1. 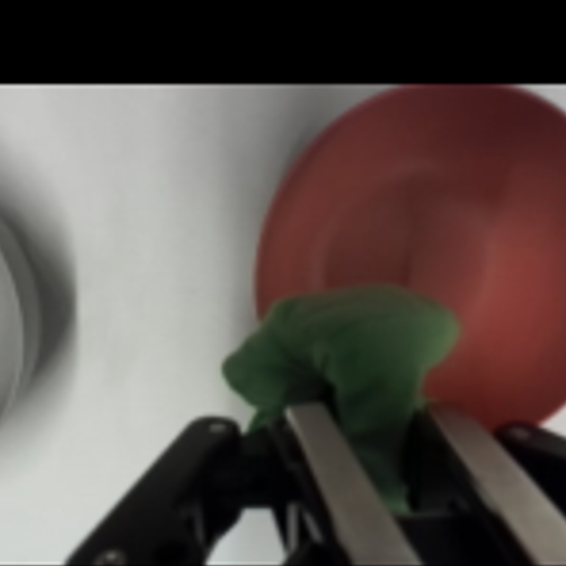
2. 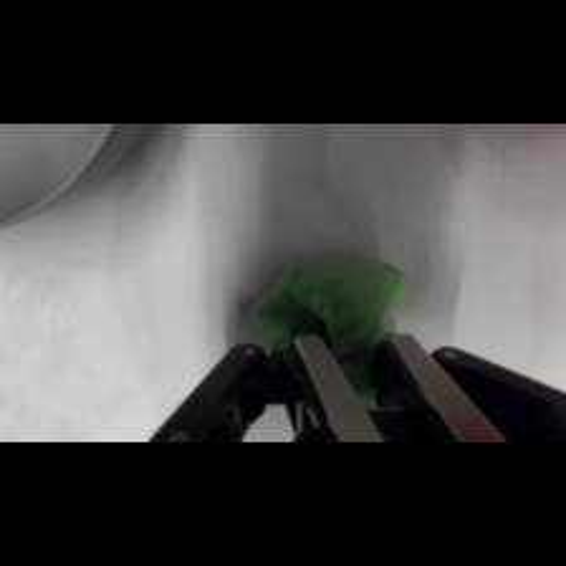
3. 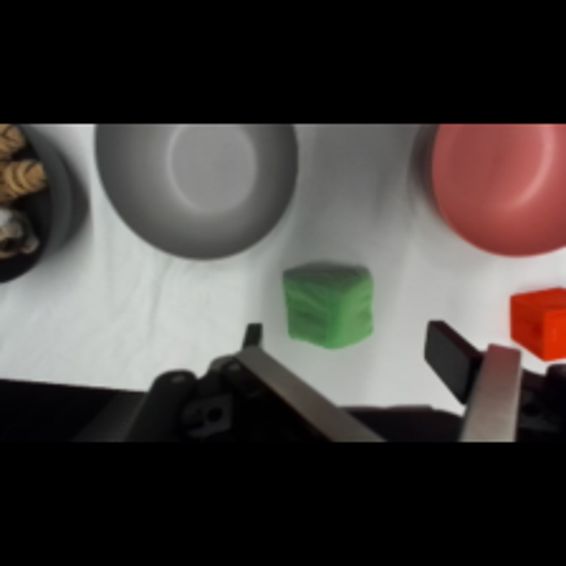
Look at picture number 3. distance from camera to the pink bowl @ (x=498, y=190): 0.311 m
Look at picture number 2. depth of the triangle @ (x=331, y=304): 0.128 m
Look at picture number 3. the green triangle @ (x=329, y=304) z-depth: 0.316 m
